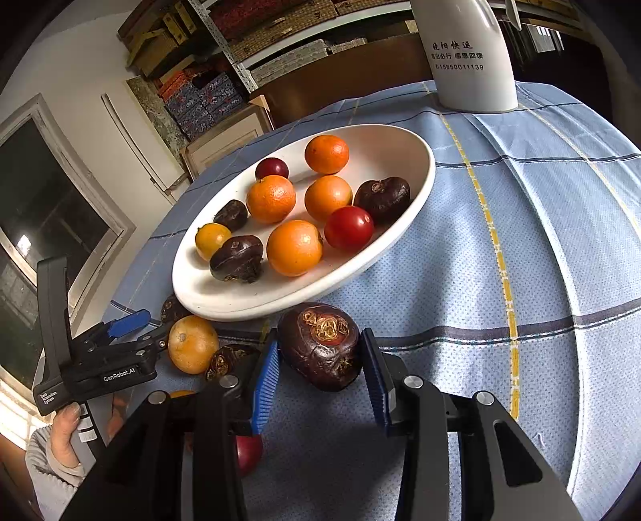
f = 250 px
**Hey, which is nearer the camera, the spot at column 274, row 254 or the spot at column 337, row 283?**
spot at column 337, row 283

**Check the photo: how much farther is the spot at column 164, row 143 than the spot at column 236, row 268? (Unit: cm) Number only.**
98.4

**In this picture, how far from the camera is the spot at column 429, row 263? (Unit: cm) Number only.**
14.2

**From where the camera is, is the spot at column 196, row 439 the more distant one compared to the spot at column 306, row 317? Yes or no?**
No.

**What's the straight distance from the spot at column 306, row 317 over to the spot at column 274, row 254? (Unit: cm) Number only.**
5.5

